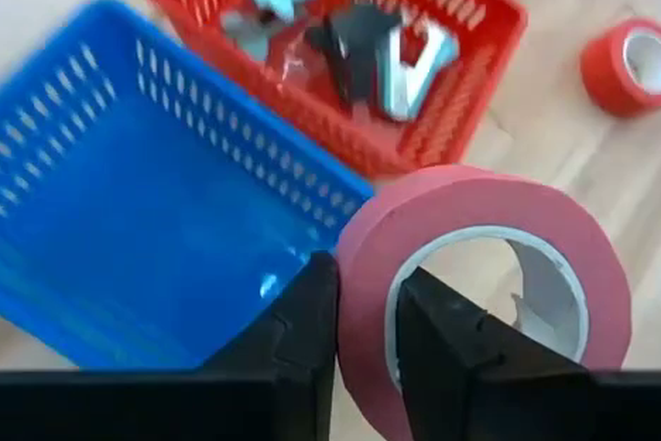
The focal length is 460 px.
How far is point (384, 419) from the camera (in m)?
0.092
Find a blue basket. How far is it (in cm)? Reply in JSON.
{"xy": [123, 204], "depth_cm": 23.7}
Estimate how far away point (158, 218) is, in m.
0.241
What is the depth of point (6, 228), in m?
0.213
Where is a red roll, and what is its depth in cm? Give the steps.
Pixel: (632, 61)
Endpoints: (612, 28), (653, 109)
Size in the image = √((653 - 612)² + (109 - 28)²) = 91 px
Actual size ≈ 6.9 cm
Distance from the camera = focal length · actual size / size in the image = 460 · 6.9 / 91 = 34.9 cm
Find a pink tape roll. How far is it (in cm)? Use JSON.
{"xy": [449, 198], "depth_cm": 9.0}
